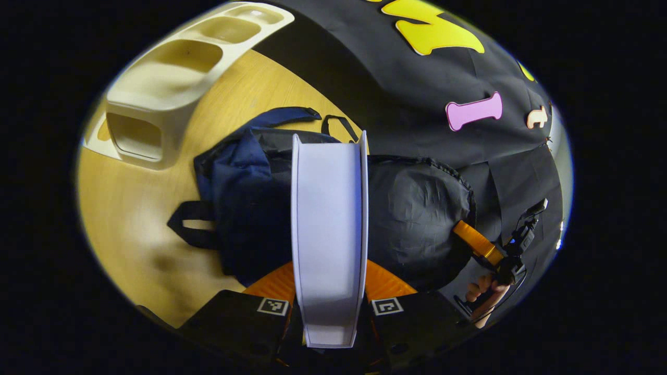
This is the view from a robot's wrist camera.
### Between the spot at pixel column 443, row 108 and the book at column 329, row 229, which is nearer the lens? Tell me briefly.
Going with the book at column 329, row 229.

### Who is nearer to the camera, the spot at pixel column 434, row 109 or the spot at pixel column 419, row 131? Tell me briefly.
Looks like the spot at pixel column 434, row 109.

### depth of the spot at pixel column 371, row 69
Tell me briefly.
About 34.2 cm.

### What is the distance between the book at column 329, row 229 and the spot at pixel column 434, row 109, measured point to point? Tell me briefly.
That's roughly 54.9 cm.

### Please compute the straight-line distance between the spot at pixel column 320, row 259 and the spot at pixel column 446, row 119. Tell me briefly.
approx 59.3 cm

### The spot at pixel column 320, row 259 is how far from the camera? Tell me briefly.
9.1 cm or so.

